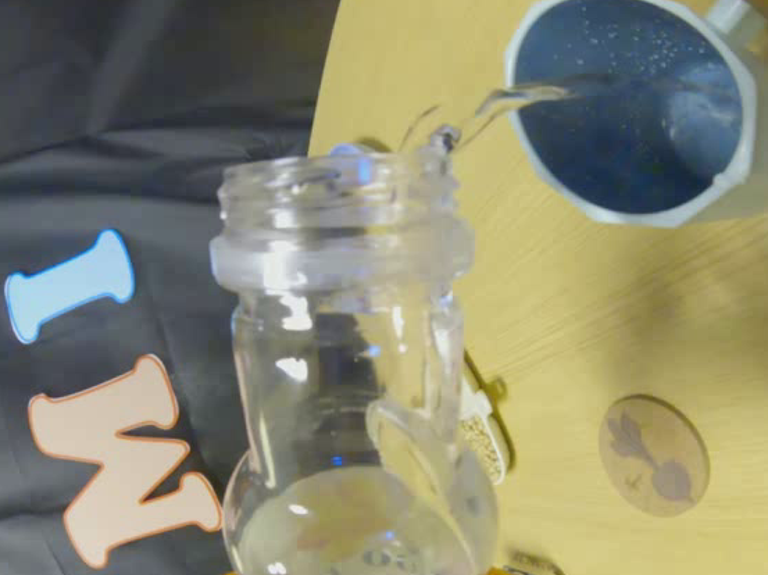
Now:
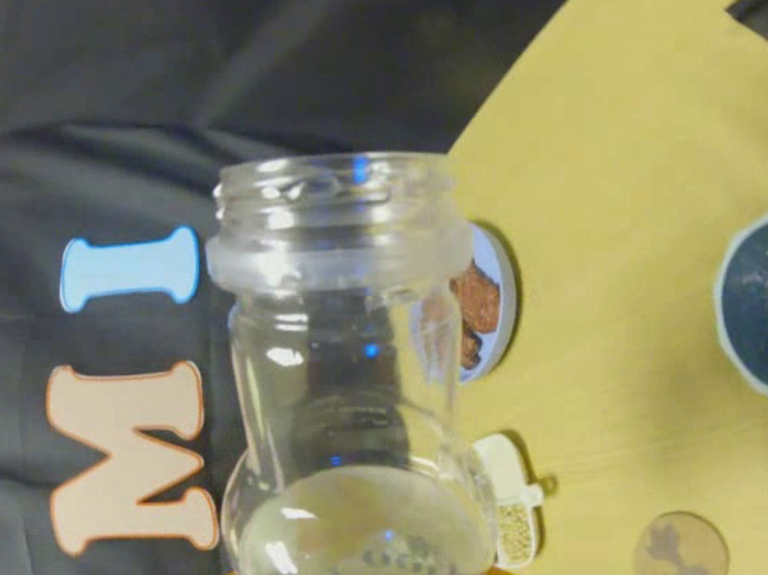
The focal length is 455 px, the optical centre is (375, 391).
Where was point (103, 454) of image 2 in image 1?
[96, 465]
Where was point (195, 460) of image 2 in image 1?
[181, 447]
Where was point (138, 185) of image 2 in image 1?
[54, 206]
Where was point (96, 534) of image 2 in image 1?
[113, 542]
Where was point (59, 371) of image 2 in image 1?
[35, 401]
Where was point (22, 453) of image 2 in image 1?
[27, 486]
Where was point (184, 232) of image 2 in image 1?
[108, 235]
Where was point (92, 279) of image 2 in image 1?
[38, 307]
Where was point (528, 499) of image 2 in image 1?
[480, 409]
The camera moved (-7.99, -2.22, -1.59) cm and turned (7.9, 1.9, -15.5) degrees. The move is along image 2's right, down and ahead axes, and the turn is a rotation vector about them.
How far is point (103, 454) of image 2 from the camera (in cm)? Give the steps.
Same point in image 1: (96, 465)
Lens distortion: too large to triangulate
Depth ≈ 64.5 cm
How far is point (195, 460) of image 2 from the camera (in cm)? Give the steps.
Same point in image 1: (181, 447)
Lens distortion: too large to triangulate
Depth ≈ 67.8 cm
